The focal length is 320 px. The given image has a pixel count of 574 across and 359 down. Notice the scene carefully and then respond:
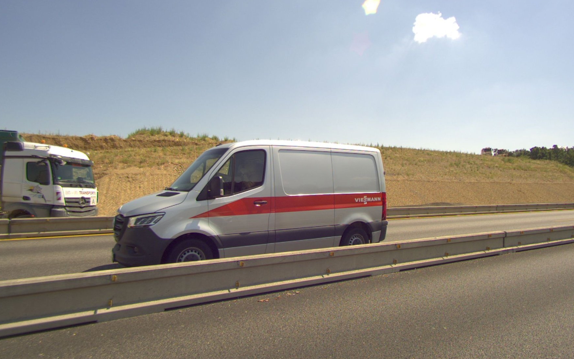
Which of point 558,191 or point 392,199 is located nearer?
point 392,199

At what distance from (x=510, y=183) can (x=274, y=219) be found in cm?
8423

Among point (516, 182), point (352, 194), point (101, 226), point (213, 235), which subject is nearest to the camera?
point (213, 235)

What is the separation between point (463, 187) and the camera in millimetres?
61048

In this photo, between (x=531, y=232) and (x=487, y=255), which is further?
(x=531, y=232)

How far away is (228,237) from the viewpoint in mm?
5127

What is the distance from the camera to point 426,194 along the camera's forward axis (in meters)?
53.1

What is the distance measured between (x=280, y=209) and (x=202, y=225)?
4.40 ft

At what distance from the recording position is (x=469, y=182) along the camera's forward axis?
214 ft

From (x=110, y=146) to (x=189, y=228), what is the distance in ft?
159

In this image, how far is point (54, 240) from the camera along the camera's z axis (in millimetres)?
8151

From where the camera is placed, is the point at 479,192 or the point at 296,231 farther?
the point at 479,192

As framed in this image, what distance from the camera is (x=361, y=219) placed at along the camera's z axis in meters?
6.46

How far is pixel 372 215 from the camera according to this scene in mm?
6594

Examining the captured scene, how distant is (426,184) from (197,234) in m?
58.5

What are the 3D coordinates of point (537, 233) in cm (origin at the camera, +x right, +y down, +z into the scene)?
(670, 138, 857)

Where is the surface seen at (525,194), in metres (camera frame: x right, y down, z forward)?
(50.53, 3.17, 68.11)

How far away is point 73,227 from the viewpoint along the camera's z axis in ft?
30.5

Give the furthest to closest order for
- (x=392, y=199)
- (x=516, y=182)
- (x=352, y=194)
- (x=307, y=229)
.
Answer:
1. (x=516, y=182)
2. (x=392, y=199)
3. (x=352, y=194)
4. (x=307, y=229)

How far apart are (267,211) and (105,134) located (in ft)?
169

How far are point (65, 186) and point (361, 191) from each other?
11.3 meters

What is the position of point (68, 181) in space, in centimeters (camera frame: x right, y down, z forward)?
(-822, 6, 1212)

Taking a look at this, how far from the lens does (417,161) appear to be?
73.6 meters
